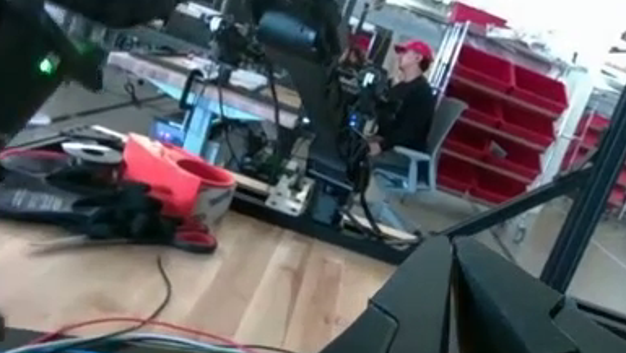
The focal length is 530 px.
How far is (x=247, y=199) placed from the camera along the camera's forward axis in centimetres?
76.0

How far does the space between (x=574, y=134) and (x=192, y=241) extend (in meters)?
3.080

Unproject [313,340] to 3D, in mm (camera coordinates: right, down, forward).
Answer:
(2, 153, 499)

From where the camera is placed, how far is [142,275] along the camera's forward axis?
52.1 centimetres

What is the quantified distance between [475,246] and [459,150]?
10.520 feet

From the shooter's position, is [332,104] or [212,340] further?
[332,104]

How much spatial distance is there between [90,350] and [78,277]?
10.5 centimetres

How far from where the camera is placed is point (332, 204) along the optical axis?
0.759 meters

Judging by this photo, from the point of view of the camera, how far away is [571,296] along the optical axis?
724 millimetres

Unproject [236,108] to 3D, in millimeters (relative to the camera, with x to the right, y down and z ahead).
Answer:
(-277, -257, 2049)

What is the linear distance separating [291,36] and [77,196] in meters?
0.286

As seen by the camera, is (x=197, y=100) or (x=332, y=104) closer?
(x=332, y=104)

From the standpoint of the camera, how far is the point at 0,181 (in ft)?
1.931

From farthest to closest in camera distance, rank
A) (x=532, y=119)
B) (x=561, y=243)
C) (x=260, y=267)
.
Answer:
(x=532, y=119) > (x=561, y=243) > (x=260, y=267)

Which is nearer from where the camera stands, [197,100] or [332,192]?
[332,192]

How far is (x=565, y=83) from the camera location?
3.167 m

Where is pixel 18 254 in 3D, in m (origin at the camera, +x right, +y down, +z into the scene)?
(-0.248, 0.067, 0.496)

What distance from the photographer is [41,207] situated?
1.847ft

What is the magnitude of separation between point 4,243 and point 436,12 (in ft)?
12.615

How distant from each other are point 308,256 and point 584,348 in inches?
24.84

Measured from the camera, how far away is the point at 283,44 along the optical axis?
0.509 m

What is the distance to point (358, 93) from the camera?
664mm

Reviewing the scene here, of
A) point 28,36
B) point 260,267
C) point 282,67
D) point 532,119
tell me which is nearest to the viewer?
point 28,36
